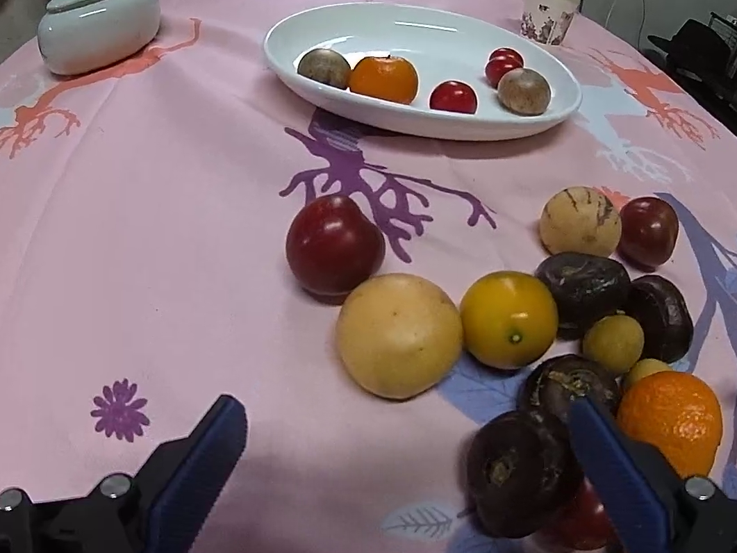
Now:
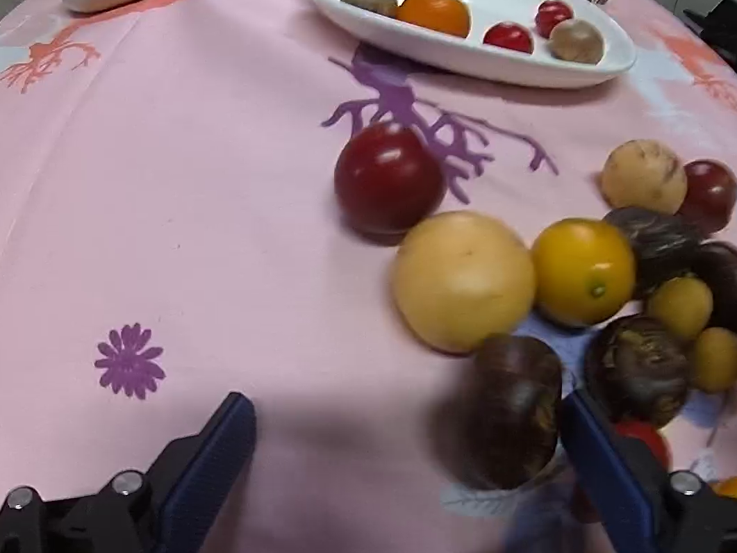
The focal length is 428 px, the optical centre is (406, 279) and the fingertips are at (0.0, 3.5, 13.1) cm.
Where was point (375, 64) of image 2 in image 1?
[329, 130]
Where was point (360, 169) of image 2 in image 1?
[307, 239]
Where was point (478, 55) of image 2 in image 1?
[422, 118]
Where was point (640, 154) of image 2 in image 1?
[572, 203]
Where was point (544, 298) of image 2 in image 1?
[472, 346]
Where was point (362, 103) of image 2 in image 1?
[314, 173]
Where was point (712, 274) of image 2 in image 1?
[643, 310]
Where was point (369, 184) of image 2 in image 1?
[315, 252]
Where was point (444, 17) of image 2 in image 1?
[392, 81]
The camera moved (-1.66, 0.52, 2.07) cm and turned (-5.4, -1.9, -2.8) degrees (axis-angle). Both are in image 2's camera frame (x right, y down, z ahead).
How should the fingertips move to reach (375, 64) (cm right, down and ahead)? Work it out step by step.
Match in image 1: (329, 130)
Lens distortion: too large to triangulate
Depth ~ 22.7 cm
Right of the camera ~ -1.8 cm
Down from the camera ~ -12.6 cm
From the fingertips = (right, down, depth) - fingertips = (-1.8, -12.6, 22.7) - (0.0, 3.5, 13.1) = (-1.8, -16.1, 9.6) cm
Is that point where the fingertips would close? no
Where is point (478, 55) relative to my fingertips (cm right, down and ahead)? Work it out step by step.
Match in image 1: (422, 118)
Lens distortion: too large to triangulate
Depth ~ 19.6 cm
Right of the camera ~ 3.7 cm
Down from the camera ~ -11.5 cm
From the fingertips = (right, down, depth) - fingertips = (3.7, -11.5, 19.6) - (0.0, 3.5, 13.1) = (3.7, -15.0, 6.5) cm
Is that point where the fingertips would close? no
